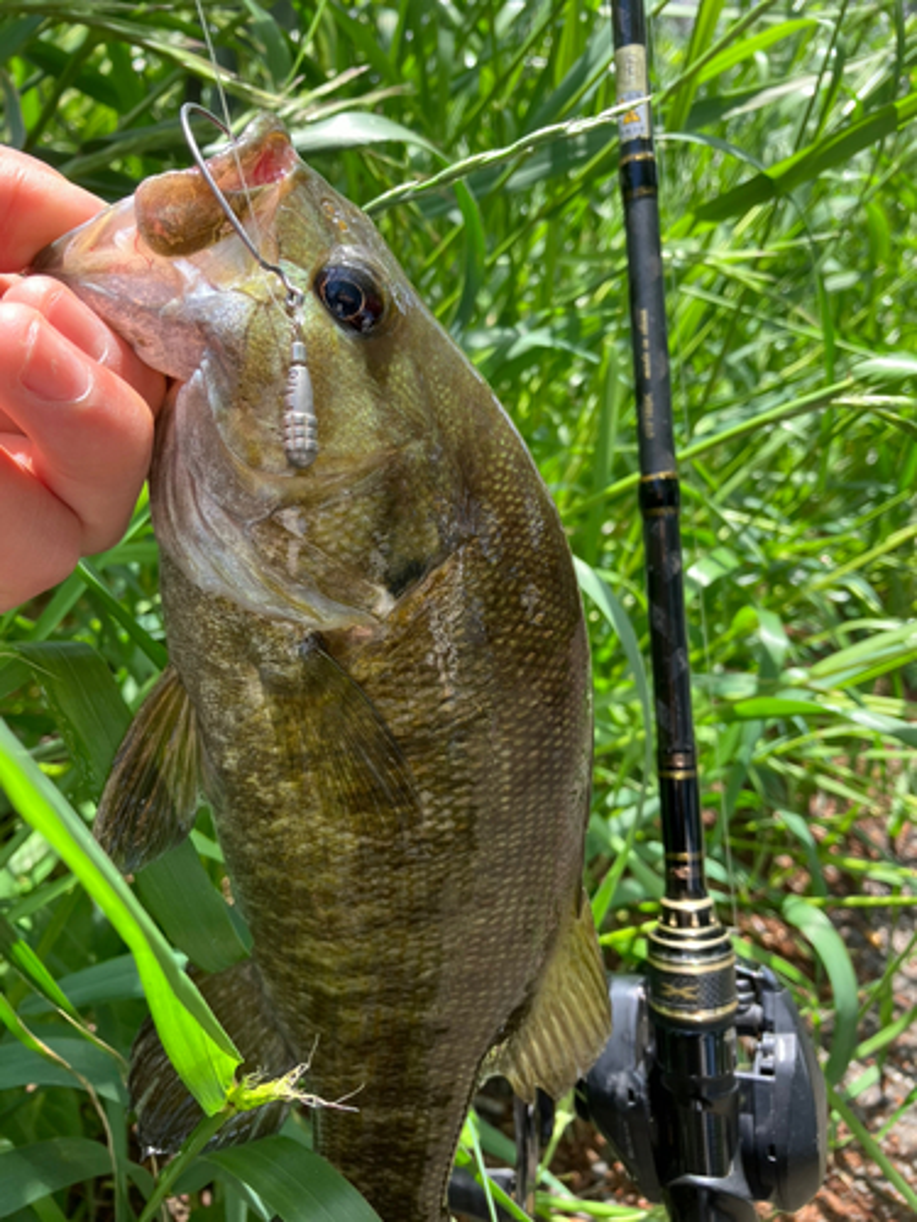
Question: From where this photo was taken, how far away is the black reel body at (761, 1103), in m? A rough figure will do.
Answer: 0.49 m

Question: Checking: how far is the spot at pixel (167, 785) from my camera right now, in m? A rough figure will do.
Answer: 0.41 m

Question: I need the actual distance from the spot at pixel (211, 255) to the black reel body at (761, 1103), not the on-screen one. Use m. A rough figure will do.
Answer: 0.30 m

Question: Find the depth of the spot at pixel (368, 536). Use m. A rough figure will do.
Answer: 0.40 m

